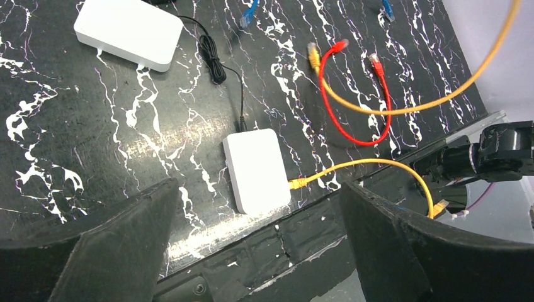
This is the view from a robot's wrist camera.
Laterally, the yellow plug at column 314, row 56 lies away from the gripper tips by 0.087 m right.
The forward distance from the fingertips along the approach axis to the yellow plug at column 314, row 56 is 0.318 m.
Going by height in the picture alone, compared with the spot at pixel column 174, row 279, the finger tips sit higher.
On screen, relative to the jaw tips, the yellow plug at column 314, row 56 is higher.
